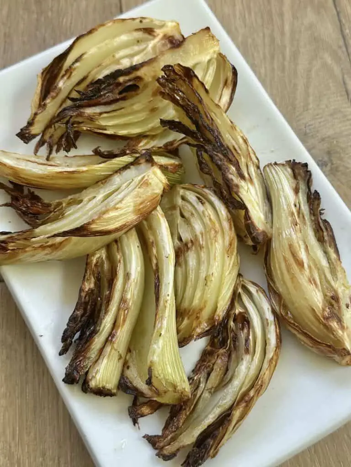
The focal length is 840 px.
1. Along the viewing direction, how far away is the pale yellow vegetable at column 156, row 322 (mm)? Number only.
415
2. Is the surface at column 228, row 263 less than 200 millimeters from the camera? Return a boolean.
False
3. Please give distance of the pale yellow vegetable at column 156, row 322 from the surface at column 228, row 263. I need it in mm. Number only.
50
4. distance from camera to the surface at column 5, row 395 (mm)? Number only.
454
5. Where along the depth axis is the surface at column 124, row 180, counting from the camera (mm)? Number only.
438
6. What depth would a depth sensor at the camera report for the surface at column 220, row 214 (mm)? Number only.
440
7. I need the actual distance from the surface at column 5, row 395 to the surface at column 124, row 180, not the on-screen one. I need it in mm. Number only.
133
